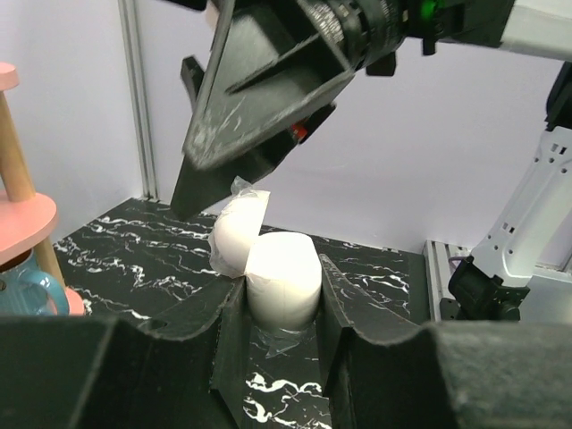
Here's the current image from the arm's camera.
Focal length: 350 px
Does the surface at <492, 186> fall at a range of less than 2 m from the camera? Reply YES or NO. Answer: YES
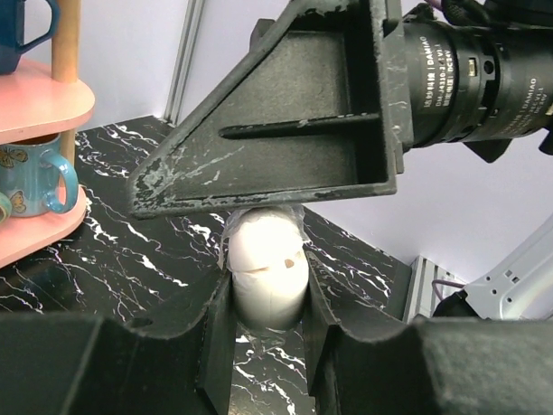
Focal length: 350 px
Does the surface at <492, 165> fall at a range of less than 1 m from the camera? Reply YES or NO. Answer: YES
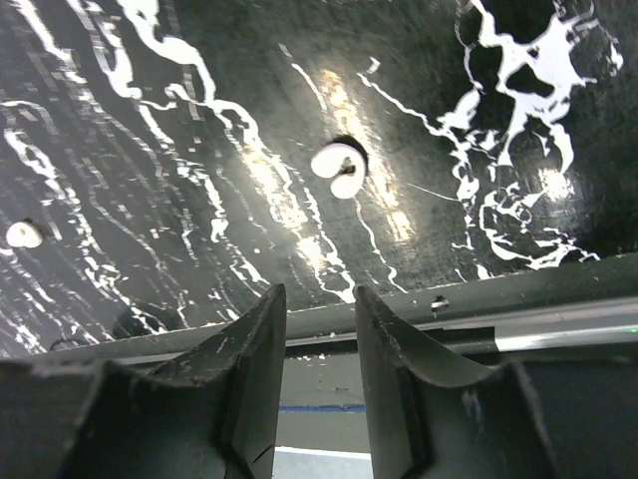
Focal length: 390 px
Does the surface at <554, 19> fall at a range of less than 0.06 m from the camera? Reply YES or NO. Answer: NO
